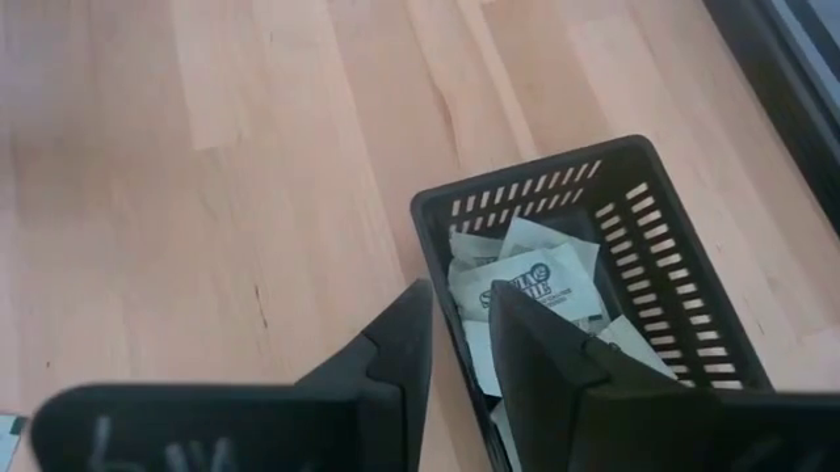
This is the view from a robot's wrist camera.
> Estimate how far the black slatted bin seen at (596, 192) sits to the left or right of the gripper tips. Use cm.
right 8.0
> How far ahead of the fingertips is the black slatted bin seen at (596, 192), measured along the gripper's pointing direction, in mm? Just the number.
115
